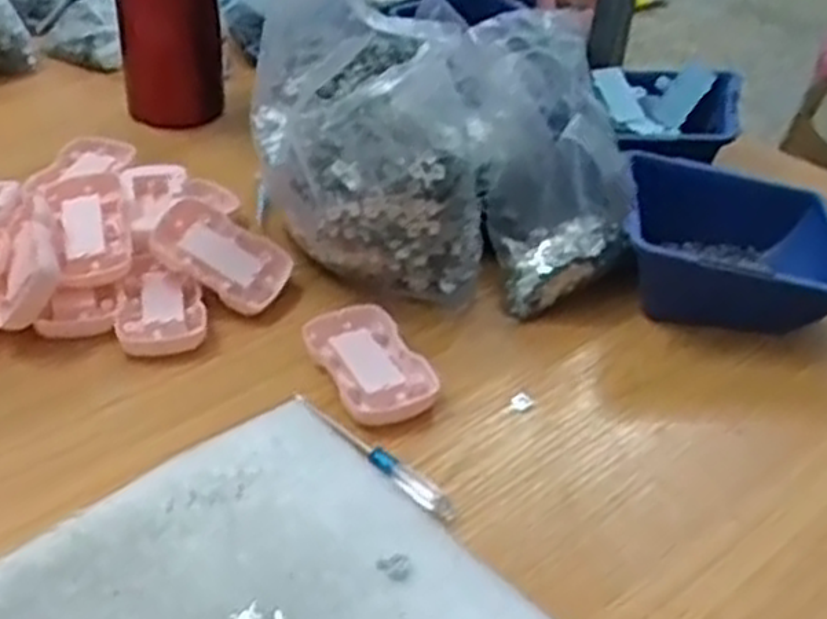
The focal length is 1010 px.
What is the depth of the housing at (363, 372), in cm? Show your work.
Edges: (335, 310), (409, 419)
Physical size: about 7.6 cm
Size in pixels = sqrt((409 - 335)^2 + (419 - 310)^2) = 132 px
Distance from the camera = focal length * physical size / size in pixels = 1010 * 7.6 / 132 = 58.2 cm
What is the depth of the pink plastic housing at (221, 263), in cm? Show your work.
Edges: (159, 219), (281, 292)
Physical size: about 9.1 cm
Size in pixels = sqrt((281 - 159)^2 + (292 - 219)^2) = 142 px
Distance from the camera = focal length * physical size / size in pixels = 1010 * 9.1 / 142 = 64.7 cm
